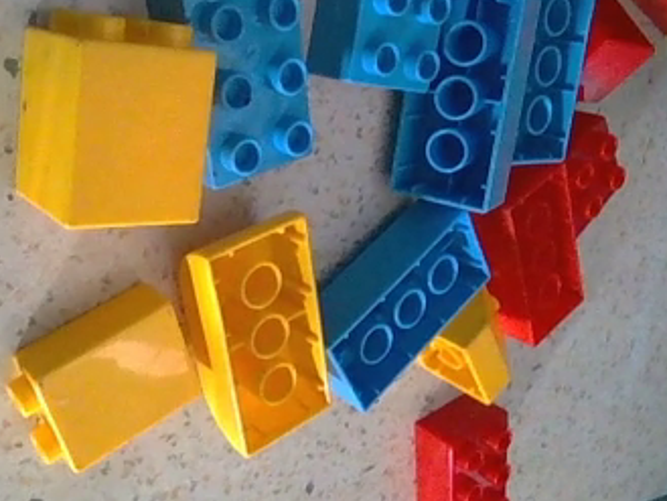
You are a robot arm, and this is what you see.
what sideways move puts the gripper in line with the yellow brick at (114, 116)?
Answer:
left by 3.6cm
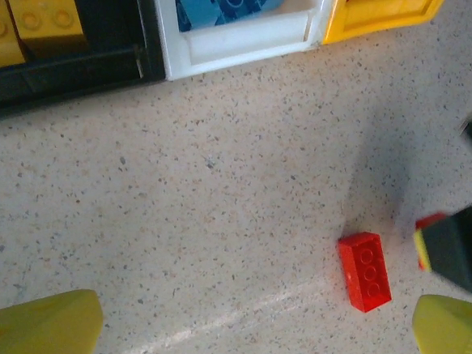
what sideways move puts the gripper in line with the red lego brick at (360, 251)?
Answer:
right by 9.0cm
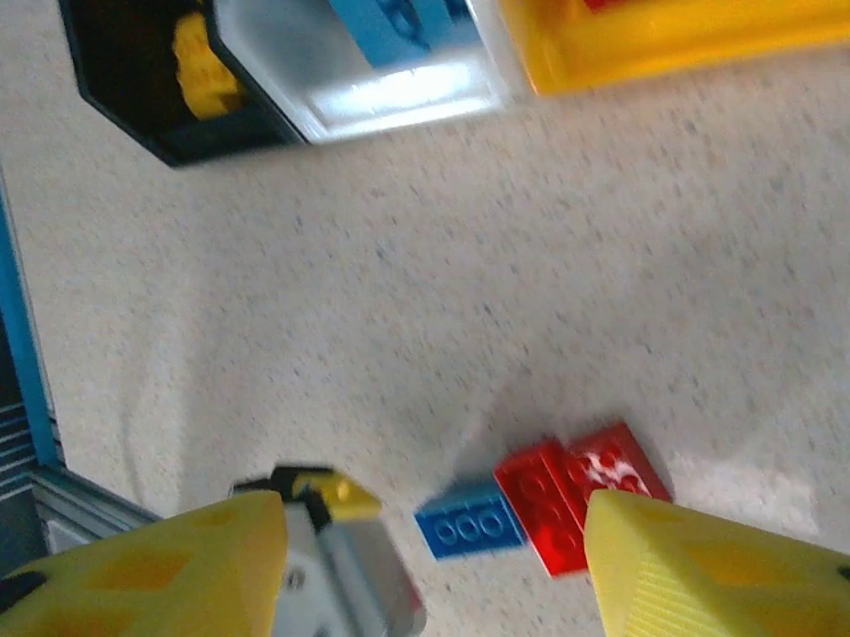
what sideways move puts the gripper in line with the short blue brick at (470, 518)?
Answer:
right by 2.2cm
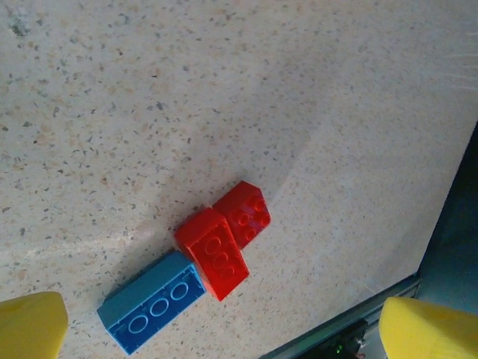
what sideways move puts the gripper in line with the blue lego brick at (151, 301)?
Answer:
left by 4.4cm
